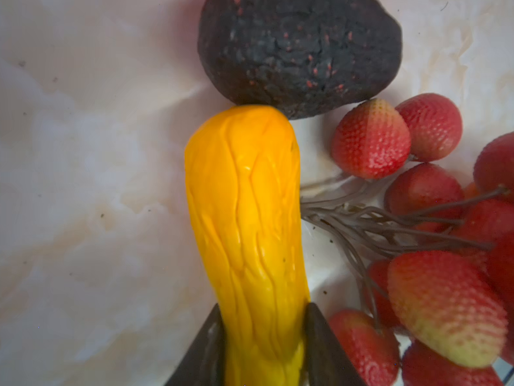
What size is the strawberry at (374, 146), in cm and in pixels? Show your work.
True span ≈ 3.5 cm
Edge pixels: (347, 113), (395, 172)
Span in the image = √((395 − 347)² + (172 − 113)²) = 76 px
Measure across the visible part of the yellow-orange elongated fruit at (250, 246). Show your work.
True span ≈ 3.7 cm
Edge pixels: (199, 250), (301, 243)
Span in the image = √((301 − 199)² + (250 − 243)²) = 102 px
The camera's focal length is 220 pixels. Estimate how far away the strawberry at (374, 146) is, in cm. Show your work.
Depth = focal length × true span ÷ span in the image = 220 × 3.5 ÷ 76 = 10.1 cm
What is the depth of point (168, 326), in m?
0.106
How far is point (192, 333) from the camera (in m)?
0.109
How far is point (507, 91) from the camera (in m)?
0.179
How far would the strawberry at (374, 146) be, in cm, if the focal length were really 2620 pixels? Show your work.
Depth = focal length × true span ÷ span in the image = 2620 × 3.5 ÷ 76 = 120.7 cm
